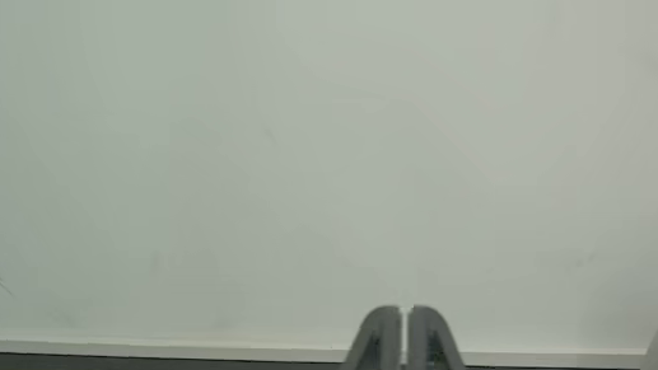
Prompt: Tell me which of point (24, 120) and point (589, 211) is more distant from the lens.
Response: point (24, 120)

Prompt: Tell me: point (569, 173) or point (14, 338), which is nearer the camera?
Response: point (569, 173)

Prompt: depth check: point (652, 356) beyond point (316, 192)? Write 1 for yes and 0 for no.
Response: 0

